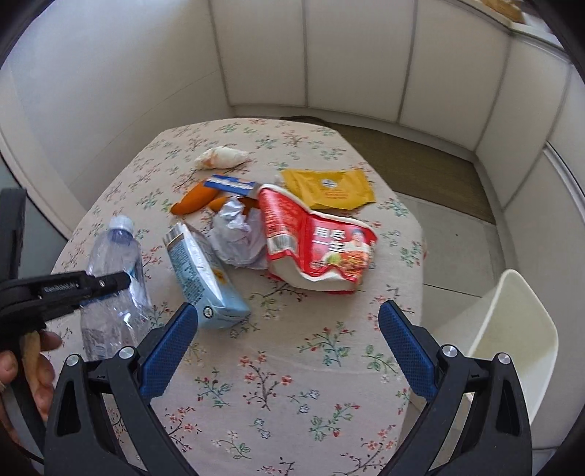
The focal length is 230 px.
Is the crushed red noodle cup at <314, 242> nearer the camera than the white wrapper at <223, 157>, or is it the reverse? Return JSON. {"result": "crushed red noodle cup"}
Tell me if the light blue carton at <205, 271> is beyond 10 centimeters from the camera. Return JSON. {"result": true}
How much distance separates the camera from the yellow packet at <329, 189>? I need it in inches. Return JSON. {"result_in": 12}
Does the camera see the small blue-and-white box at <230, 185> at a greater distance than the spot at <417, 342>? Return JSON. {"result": true}
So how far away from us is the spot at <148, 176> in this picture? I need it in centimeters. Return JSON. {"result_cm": 37}
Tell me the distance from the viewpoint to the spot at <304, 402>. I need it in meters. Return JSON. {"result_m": 0.17}
